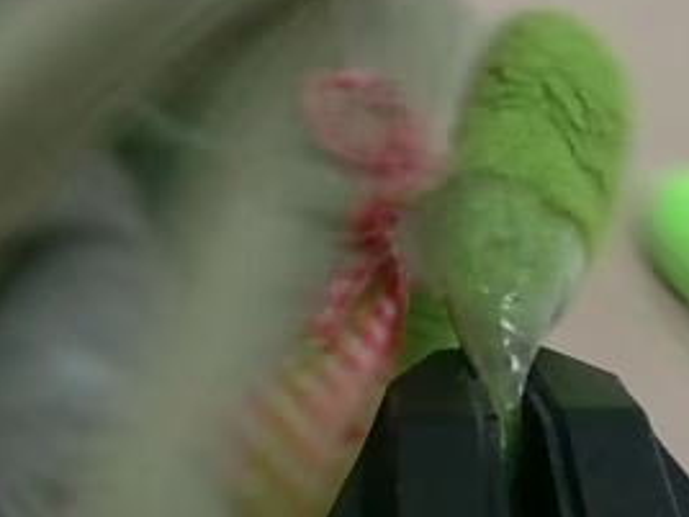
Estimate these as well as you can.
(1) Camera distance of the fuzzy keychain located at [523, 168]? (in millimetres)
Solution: Somewhere near 102 millimetres.
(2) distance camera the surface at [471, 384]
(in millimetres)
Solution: Somewhere near 87 millimetres.
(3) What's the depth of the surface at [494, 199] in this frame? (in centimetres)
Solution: Depth: 10.0 centimetres.
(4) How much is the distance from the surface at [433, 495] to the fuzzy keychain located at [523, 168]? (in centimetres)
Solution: About 4.2 centimetres apart.
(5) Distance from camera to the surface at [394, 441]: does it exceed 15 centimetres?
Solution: no
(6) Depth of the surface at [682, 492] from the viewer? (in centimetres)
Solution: About 7.4 centimetres from the camera.
